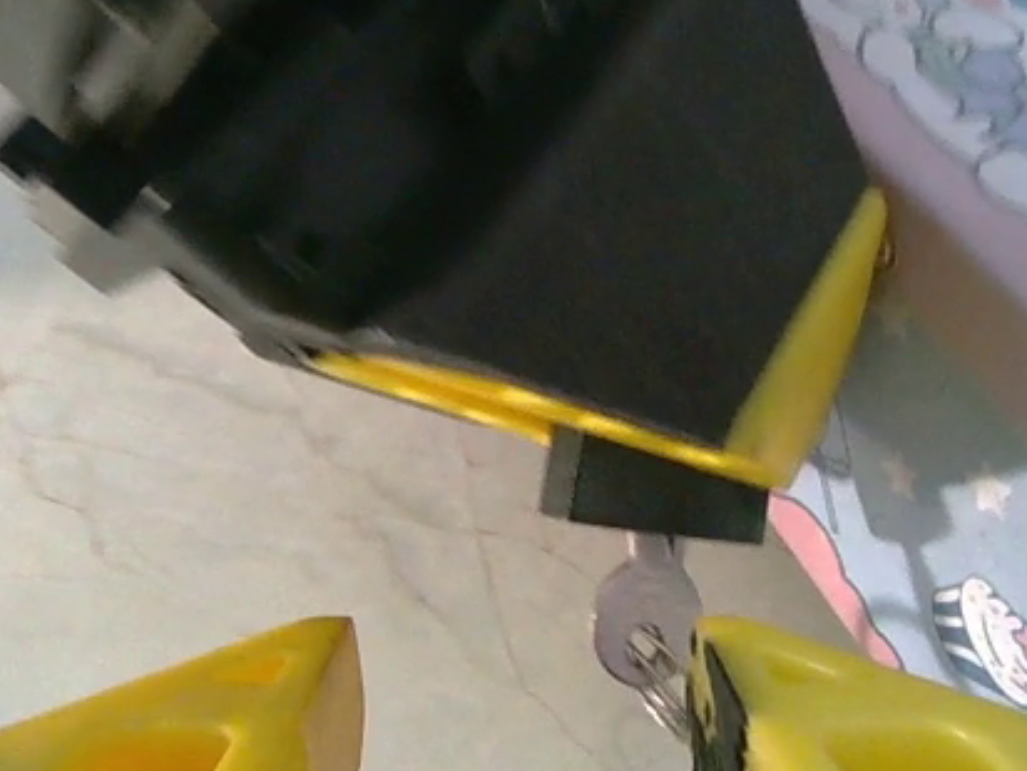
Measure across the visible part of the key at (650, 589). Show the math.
True size ≈ 1.9 cm
Opposite edges: (636, 690), (659, 535)
Size in pixels = √((659 − 636)² + (690 − 535)²) = 157 px
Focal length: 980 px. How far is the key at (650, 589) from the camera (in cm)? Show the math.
Distance = focal length × true size / size in pixels = 980 × 1.9 / 157 = 11.9 cm
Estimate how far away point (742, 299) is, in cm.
10.0
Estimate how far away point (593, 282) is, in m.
0.092
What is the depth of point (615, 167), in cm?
9.3
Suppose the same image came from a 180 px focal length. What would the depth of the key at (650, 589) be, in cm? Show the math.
Distance = focal length × true size / size in pixels = 180 × 1.9 / 157 = 2.2 cm
